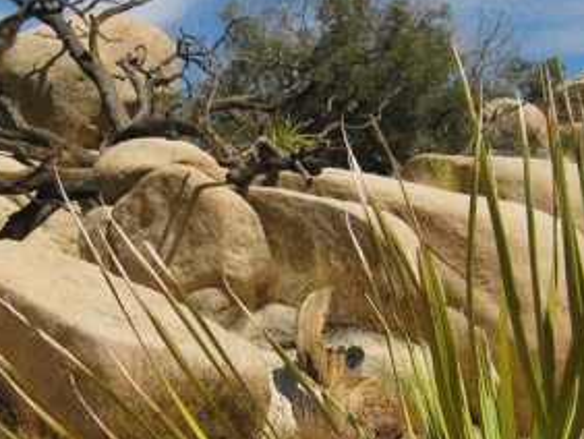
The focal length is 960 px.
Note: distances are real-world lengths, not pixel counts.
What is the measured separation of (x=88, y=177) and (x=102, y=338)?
5.94 m

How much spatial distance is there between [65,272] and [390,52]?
985 centimetres

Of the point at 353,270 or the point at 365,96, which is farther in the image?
the point at 365,96

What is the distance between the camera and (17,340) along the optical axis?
298 inches

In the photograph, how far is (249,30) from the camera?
19.4 m

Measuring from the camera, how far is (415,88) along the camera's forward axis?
16.7 meters

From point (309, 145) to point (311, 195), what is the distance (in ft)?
6.76

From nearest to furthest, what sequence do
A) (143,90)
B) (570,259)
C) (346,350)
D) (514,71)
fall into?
(570,259) < (346,350) < (143,90) < (514,71)

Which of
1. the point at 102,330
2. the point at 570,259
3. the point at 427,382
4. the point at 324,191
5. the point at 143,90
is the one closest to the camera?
the point at 570,259

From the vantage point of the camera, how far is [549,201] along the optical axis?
11.6 metres

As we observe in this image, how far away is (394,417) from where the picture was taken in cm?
730

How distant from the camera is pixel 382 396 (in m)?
7.64

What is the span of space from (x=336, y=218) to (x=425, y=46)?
8.19 meters

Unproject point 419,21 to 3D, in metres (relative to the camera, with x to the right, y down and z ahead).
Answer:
(2.28, -3.56, 17.87)

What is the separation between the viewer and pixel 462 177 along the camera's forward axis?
12641 millimetres

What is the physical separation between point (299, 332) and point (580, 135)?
640cm

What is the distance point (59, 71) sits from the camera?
17931 mm

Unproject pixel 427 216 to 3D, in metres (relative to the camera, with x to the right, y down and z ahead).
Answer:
(1.23, -0.02, 8.94)

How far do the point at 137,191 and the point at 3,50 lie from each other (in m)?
2.46

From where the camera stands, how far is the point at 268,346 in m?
9.05

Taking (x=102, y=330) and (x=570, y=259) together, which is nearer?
(x=570, y=259)

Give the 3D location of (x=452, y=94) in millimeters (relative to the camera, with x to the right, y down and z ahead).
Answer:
(2735, -2138, 16952)

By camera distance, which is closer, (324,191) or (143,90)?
(324,191)
